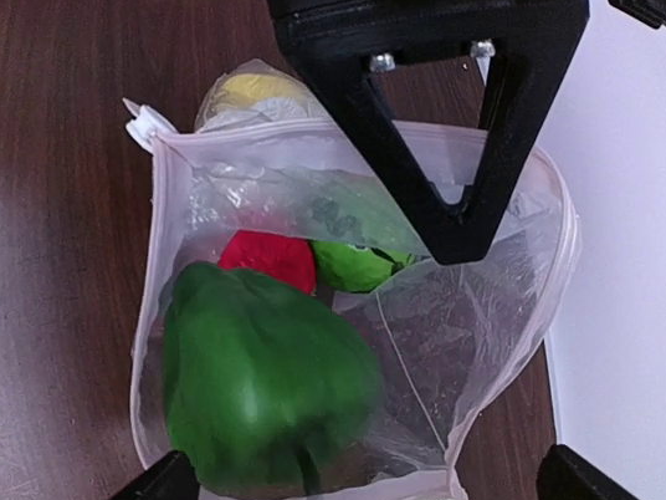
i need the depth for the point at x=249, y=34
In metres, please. around 0.378 metres
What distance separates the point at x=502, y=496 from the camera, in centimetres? around 43.0 centimetres
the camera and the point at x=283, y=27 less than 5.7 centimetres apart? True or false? false
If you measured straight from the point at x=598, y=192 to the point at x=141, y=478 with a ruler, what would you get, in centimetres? around 53.5 centimetres
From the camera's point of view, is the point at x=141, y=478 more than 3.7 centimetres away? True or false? true
